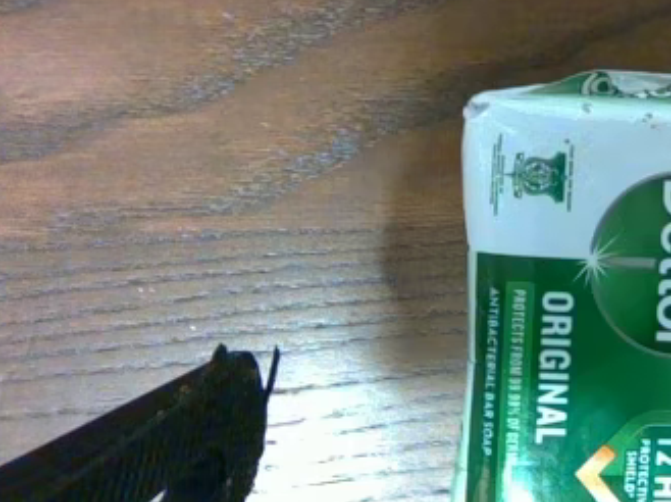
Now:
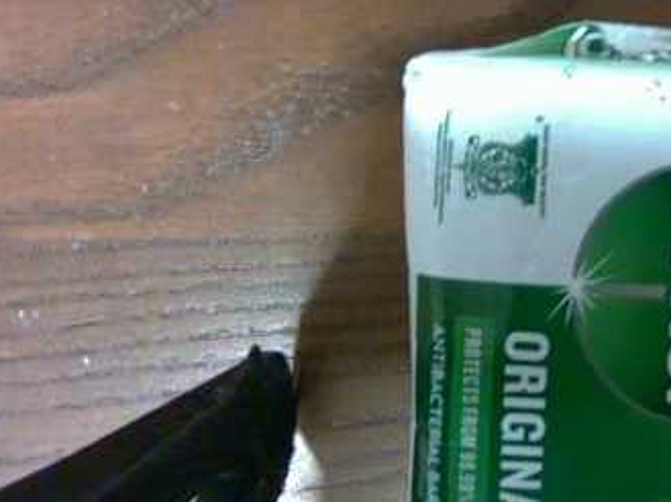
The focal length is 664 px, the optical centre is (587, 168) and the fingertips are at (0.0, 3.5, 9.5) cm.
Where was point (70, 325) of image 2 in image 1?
[179, 299]
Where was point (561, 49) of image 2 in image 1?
[579, 89]
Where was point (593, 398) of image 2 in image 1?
[604, 338]
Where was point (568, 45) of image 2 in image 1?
[584, 86]
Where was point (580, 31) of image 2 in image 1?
[592, 76]
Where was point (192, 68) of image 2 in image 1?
[280, 95]
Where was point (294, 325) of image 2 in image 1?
[360, 297]
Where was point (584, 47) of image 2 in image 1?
[595, 88]
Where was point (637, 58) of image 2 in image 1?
[633, 96]
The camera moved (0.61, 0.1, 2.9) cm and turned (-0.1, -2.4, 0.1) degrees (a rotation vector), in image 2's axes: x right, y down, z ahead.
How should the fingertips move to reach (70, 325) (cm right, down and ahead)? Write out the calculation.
In image 1: (179, 299)
Lens distortion: small
Corrected for the turn = (179, 299) rotated by (0.1, 2.4, -0.1) degrees = (217, 295)
Disparity in x = 217 - 70 = 147 px
Pixels from centre = 217 - 587 = -370 px
Depth = (focal length · move right - pixels from centre · move ahead) / disparity = (664 · 0.61 - (-370) · 2.9) / 147 = (405.04 - (-1073)) / 147 = 1478.04 / 147 = 10.1 cm
Right of the camera = (x - centre x) · depth / focal length = (70 - 587) · 10.1 / 664 = -7.9 cm
Down from the camera = (y - centre y) · depth / focal length = (325 - 168) · 10.1 / 664 = 2.4 cm
From the fingertips = (right, down, depth) - fingertips = (-7.9, 2.4, 10.1) - (0.0, 3.5, 9.5) = (-7.9, -1.1, 0.6) cm
Between the fingers? no
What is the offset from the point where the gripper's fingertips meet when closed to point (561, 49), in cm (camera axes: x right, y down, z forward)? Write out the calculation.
In image 1: (579, 89)
Lens distortion: small
Corrected for the turn = (579, 89) rotated by (0.1, 2.4, -0.1) degrees = (607, 88)
Disparity in x = 607 - 561 = 46 px
Pixels from centre = 607 - 587 = 20 px
Depth = (focal length · move right - pixels from centre · move ahead) / disparity = (664 · 0.61 - 20 · 2.9) / 46 = (405.04 - 58) / 46 = 347.04 / 46 = 7.5 cm
Right of the camera = (x - centre x) · depth / focal length = (561 - 587) · 7.5 / 664 = -0.3 cm
Down from the camera = (y - centre y) · depth / focal length = (49 - 168) · 7.5 / 664 = -1.3 cm
From the fingertips = (right, down, depth) - fingertips = (-0.3, -1.3, 7.5) - (0.0, 3.5, 9.5) = (-0.3, -4.8, -2.0) cm
Between the fingers? no
